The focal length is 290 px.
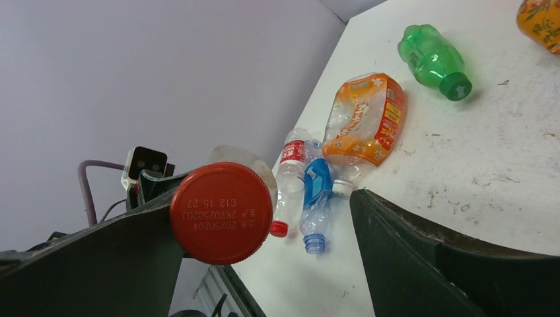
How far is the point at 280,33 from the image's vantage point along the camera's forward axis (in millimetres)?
733

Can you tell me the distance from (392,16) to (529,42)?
1.067 feet

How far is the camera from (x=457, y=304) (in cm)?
6.3

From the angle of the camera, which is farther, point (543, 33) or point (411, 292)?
point (543, 33)

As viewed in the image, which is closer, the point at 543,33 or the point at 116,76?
the point at 543,33

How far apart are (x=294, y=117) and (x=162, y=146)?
34.2cm

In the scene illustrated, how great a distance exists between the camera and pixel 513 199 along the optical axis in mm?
268

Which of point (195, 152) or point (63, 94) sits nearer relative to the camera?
point (63, 94)

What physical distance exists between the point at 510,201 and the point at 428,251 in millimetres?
268

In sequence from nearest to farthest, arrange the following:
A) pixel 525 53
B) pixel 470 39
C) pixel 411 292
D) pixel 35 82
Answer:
pixel 411 292 → pixel 525 53 → pixel 470 39 → pixel 35 82

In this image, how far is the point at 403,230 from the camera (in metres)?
0.090

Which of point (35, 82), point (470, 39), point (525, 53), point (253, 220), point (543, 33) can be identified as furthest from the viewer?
point (35, 82)

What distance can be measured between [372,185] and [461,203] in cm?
13.0

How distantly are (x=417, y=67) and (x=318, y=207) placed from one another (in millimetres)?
249

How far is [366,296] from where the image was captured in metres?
0.341

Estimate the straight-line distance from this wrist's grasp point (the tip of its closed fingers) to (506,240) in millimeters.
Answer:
243

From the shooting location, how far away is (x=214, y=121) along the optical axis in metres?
0.676

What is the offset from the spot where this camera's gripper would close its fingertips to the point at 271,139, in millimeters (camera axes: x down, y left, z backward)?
(-68, 13, -600)

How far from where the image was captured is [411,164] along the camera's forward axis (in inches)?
15.07

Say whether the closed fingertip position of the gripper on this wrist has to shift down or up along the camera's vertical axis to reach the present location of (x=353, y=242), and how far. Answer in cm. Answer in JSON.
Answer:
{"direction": "down", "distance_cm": 9.8}

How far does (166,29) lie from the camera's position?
61.0cm

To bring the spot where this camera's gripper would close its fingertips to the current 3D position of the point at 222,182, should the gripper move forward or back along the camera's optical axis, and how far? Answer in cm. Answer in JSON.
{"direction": "back", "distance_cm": 4.4}

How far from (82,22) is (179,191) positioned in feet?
2.025

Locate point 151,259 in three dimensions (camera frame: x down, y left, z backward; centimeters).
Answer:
(3.5, 4.4, -10.0)

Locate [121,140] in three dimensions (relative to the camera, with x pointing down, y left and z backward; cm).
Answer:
(-3.7, 32.5, -59.2)

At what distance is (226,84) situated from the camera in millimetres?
681

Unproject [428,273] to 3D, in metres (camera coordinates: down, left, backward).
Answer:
(0.031, -0.040, -0.076)
